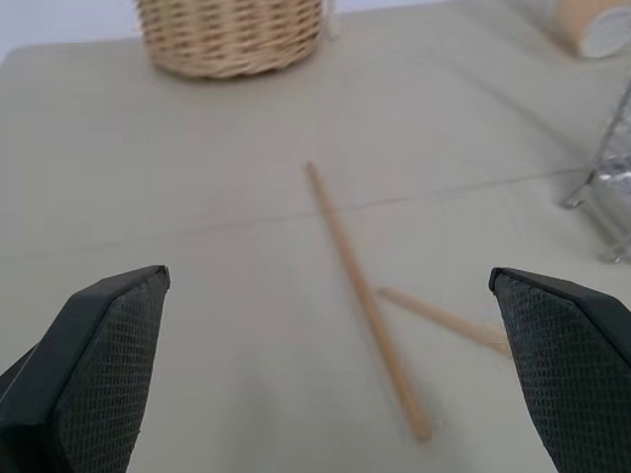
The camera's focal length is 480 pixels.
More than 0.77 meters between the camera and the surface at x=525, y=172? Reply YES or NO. NO.
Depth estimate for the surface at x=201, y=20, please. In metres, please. 0.446 meters.
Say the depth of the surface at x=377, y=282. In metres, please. 0.274 meters.
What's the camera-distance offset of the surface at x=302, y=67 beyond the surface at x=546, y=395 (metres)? 0.424 meters.
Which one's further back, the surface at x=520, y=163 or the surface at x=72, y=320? The surface at x=520, y=163.
